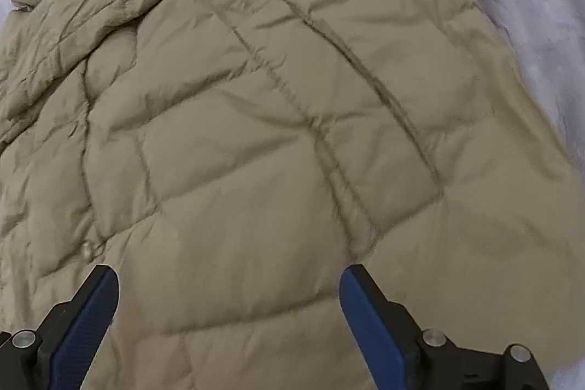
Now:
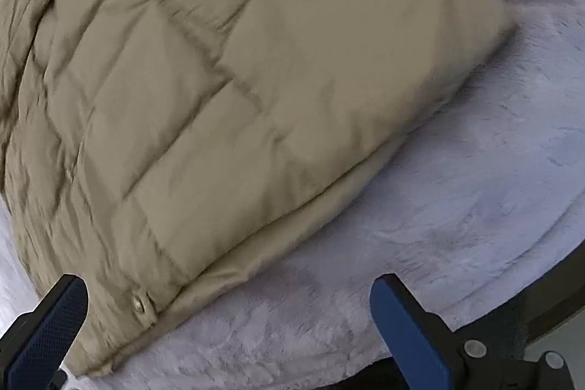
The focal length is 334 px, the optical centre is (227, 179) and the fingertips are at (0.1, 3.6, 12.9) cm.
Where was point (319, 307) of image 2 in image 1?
out of view
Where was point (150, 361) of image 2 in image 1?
out of view
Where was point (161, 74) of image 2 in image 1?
[286, 241]
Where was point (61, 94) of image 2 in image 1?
[114, 157]
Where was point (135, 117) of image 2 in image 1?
[225, 268]
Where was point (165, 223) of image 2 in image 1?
[220, 389]
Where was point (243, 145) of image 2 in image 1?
[348, 366]
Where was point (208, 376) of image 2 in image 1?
out of view
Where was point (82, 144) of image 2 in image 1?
[126, 237]
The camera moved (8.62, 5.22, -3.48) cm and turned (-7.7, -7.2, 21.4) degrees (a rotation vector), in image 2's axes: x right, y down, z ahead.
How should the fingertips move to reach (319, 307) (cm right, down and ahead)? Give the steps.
Match in image 1: out of view, so can't triangulate
Estimated depth ≈ 17.3 cm
Right of the camera ≈ 5.2 cm
Down from the camera ≈ 7.2 cm
From the fingertips = (right, down, depth) - fingertips = (5.2, 7.2, 17.3) - (0.1, 3.6, 12.9) = (5.1, 3.6, 4.4) cm
Is that point where the fingertips would close? no
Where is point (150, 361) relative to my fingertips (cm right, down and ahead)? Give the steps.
Match in image 1: out of view, so can't triangulate
Estimated depth ≈ 28.0 cm
Right of the camera ≈ -7.4 cm
Down from the camera ≈ 17.4 cm
From the fingertips = (right, down, depth) - fingertips = (-7.4, 17.4, 28.0) - (0.1, 3.6, 12.9) = (-7.5, 13.8, 15.1) cm
Is that point where the fingertips would close? no
